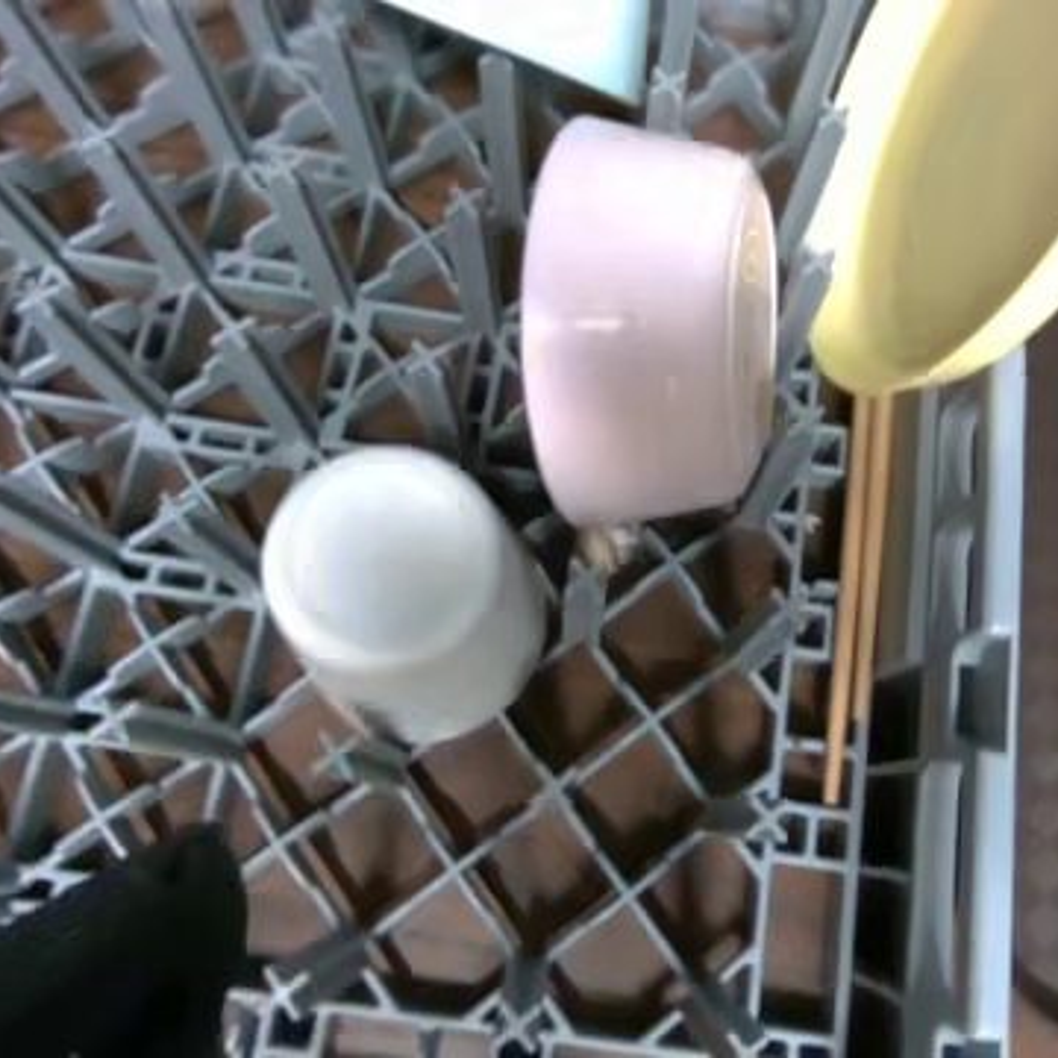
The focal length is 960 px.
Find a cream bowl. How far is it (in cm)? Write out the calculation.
Pixel: (642, 318)
Edge pixels: (649, 130), (649, 518)
Size in the image = 518 − 130 = 388 px
True size ≈ 10.3 cm
Distance from the camera = focal length × true size ÷ size in the image = 960 × 10.3 ÷ 388 = 25.5 cm
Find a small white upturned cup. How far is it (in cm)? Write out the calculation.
Pixel: (404, 598)
Edge pixels: (300, 663), (506, 526)
Size in the image = √((506 − 300)² + (663 − 526)²) = 247 px
True size ≈ 5.7 cm
Distance from the camera = focal length × true size ÷ size in the image = 960 × 5.7 ÷ 247 = 22.2 cm
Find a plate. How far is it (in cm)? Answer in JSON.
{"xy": [1000, 160], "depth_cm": 27.8}
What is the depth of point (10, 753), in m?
0.304
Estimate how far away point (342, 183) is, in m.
0.359
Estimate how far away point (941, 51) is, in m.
0.312
